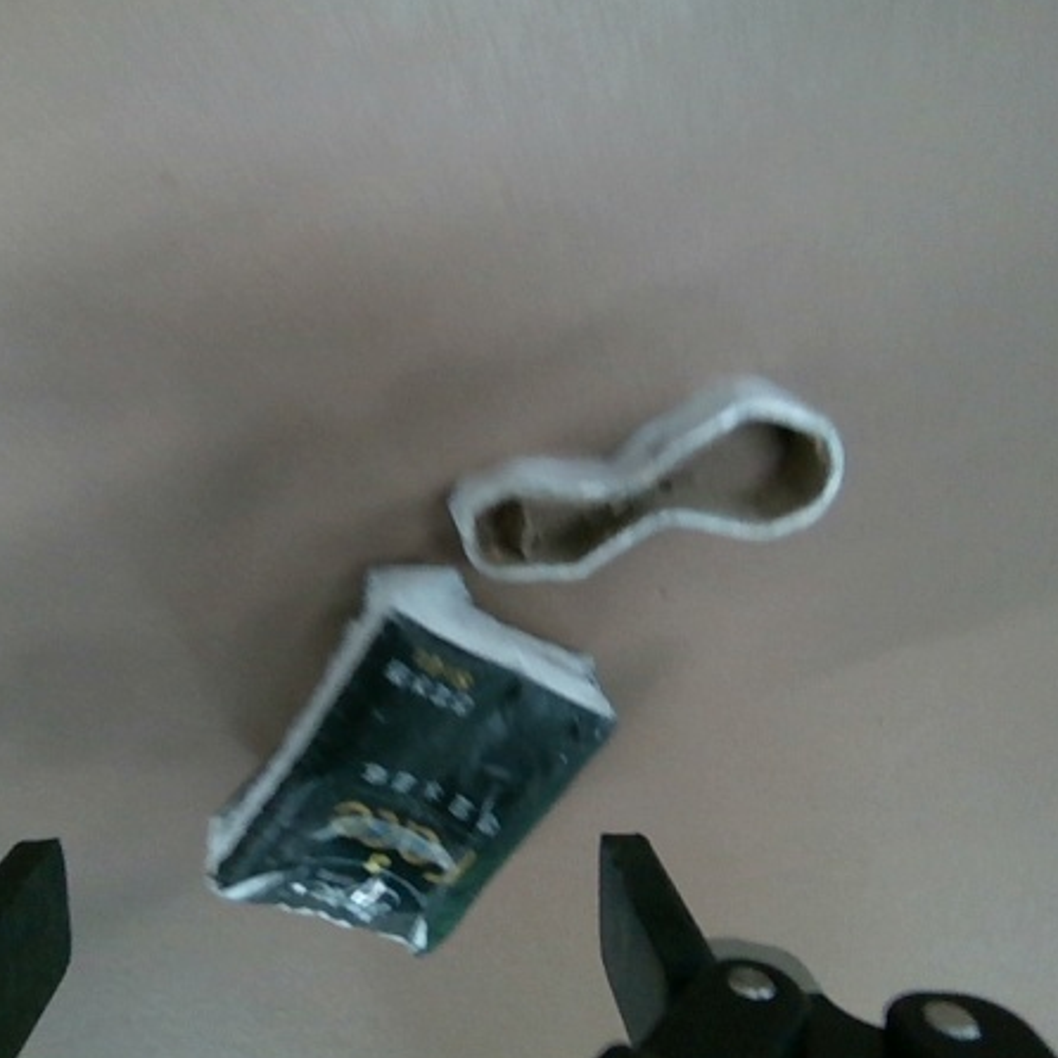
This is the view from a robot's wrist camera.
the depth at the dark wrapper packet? I'd estimate 17.8 cm.
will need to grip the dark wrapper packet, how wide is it It's about 5.2 cm across.
